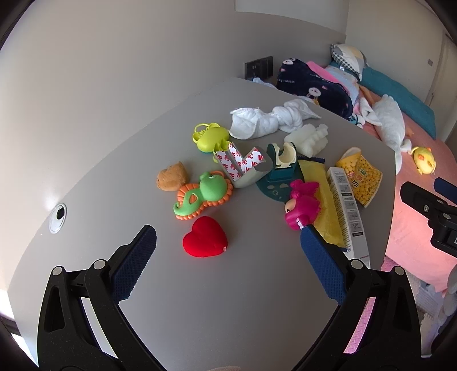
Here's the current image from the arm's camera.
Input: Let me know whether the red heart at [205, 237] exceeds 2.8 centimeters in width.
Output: yep
